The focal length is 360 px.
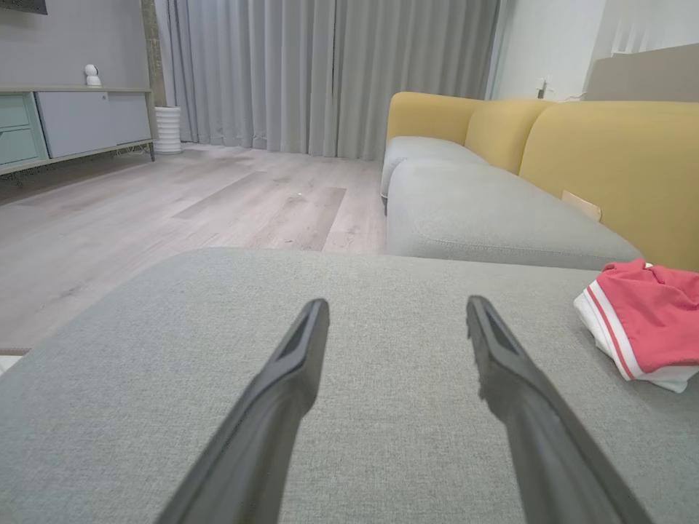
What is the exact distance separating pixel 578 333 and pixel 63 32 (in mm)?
3321

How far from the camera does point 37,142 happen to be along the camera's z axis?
6.326ft

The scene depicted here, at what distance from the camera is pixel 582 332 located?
0.338 m

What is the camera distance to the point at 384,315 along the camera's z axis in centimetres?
36.2

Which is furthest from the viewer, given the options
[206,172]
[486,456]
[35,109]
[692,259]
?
[206,172]

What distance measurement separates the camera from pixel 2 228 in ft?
5.127

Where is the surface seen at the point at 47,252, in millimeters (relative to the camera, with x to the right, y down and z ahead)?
(-1083, -34, 1382)

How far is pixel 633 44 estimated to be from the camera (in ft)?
5.040

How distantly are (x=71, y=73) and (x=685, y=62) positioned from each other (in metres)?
3.384

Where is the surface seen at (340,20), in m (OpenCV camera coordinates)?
(-0.081, -2.306, 3.459)

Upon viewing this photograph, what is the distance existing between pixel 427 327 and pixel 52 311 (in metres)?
1.131

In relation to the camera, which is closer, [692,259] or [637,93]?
[692,259]

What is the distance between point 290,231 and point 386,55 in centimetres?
271.0

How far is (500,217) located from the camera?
80.2cm

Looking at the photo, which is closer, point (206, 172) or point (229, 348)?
point (229, 348)

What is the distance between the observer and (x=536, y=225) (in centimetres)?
77.7

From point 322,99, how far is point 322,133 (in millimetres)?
330

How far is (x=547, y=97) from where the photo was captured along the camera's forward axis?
2089 millimetres

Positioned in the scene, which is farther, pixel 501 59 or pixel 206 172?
pixel 501 59

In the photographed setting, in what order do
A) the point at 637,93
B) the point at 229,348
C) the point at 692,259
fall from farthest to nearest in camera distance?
the point at 637,93
the point at 692,259
the point at 229,348

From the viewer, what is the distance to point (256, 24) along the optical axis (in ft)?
11.624

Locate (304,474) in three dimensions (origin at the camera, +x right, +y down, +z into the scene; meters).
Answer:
(-0.028, 0.131, 0.216)

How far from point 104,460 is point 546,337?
1.194 feet
